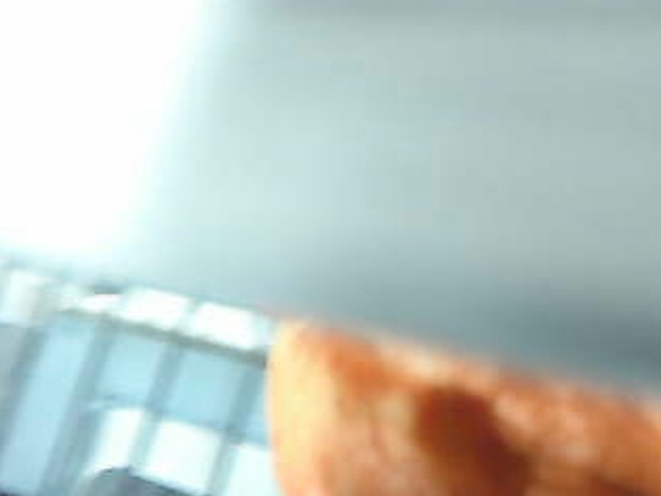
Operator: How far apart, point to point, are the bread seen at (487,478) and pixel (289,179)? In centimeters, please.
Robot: Roughly 8.0 cm in a straight line.
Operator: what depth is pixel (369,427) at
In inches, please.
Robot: Close to 3.2 in.
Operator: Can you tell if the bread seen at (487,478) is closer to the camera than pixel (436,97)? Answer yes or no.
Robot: yes
